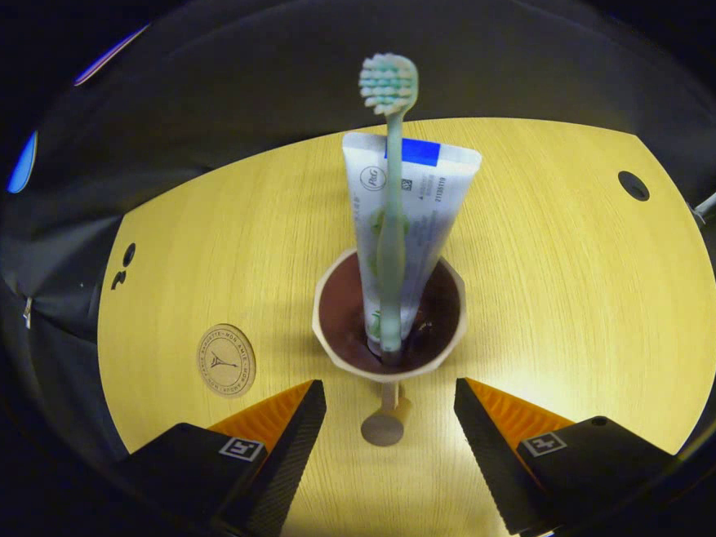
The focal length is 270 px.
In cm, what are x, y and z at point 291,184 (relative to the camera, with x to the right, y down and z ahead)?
(-8.4, -11.8, 30.5)

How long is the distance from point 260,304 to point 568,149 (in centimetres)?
43.3

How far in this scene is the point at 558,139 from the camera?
0.770ft

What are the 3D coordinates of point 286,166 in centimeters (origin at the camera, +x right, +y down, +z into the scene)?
(-9.9, -15.5, 32.0)

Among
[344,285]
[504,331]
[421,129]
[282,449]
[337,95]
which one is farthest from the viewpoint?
[421,129]

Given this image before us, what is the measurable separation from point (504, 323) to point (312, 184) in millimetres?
263

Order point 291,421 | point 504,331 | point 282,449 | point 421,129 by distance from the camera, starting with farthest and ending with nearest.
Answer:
point 421,129 → point 504,331 → point 291,421 → point 282,449

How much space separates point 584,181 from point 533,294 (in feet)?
0.61

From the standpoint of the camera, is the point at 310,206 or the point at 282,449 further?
the point at 310,206

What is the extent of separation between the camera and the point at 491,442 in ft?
0.23

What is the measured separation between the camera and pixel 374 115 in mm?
273

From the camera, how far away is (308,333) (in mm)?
228

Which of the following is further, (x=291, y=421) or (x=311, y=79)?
(x=311, y=79)

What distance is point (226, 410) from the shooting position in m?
0.22

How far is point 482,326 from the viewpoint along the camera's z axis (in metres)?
0.19

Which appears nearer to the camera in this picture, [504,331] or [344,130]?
[504,331]

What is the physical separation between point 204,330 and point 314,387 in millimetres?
200

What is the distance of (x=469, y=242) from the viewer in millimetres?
220

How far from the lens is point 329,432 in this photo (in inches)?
7.41

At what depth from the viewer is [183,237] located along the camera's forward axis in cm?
33.0

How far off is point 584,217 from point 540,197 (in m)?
0.06

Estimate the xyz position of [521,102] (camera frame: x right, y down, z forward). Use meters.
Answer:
(0.195, -0.237, 0.215)

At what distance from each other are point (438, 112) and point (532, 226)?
200mm
